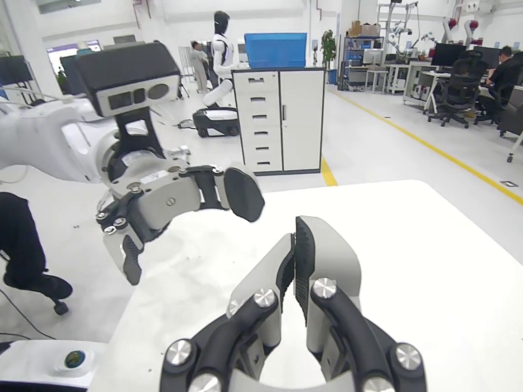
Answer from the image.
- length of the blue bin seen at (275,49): 0.50 meters
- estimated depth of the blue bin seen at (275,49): 1.90 meters
